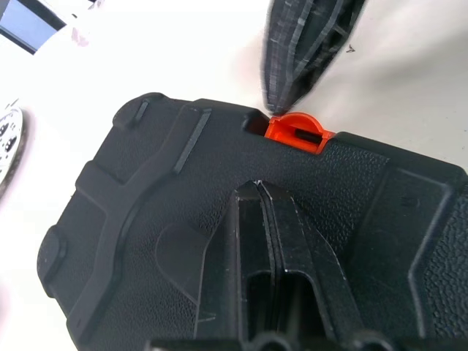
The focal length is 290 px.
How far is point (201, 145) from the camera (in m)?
0.14
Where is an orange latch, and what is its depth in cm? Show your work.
Pixel: (296, 129)
Endpoints: (295, 147), (306, 114)
Size in pixels = √((306 − 295)² + (147 − 114)²) = 35 px
Actual size ≈ 1.4 cm
Depth = focal length × actual size / size in pixels = 290 × 1.4 / 35 = 11.6 cm
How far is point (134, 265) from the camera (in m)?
0.13
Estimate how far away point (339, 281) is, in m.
0.06
